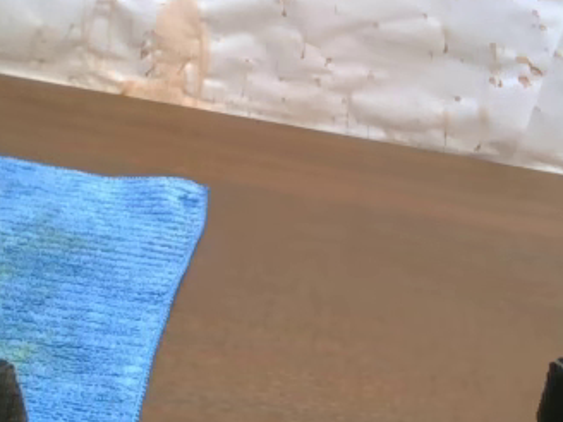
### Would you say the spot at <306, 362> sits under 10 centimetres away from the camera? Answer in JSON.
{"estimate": false}

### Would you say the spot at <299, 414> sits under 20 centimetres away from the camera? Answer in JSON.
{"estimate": false}

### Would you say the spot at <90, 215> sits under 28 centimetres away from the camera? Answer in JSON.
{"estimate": false}

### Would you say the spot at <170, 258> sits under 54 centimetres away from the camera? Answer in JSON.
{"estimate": true}

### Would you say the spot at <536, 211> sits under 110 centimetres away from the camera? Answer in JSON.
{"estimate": true}

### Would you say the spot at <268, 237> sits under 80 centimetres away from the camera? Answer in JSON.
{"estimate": true}

